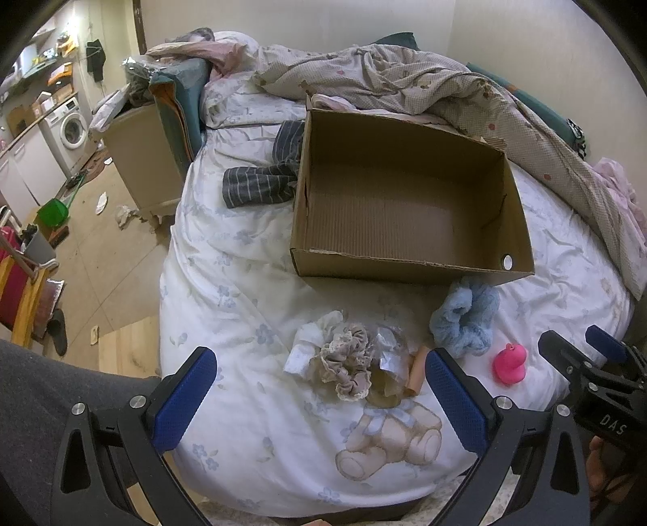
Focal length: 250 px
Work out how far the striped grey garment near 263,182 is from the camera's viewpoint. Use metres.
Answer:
Estimated at 0.365 metres.
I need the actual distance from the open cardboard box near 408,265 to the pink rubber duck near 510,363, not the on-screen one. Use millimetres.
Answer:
Approximately 180 millimetres.
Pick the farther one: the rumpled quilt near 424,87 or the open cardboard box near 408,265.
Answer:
The rumpled quilt sits farther back.
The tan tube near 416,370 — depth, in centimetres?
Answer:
The camera is 22.5 centimetres from the tan tube near 416,370.
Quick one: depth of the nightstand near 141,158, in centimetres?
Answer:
Around 63.2 centimetres.
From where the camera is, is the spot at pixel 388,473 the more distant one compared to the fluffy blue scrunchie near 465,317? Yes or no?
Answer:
no
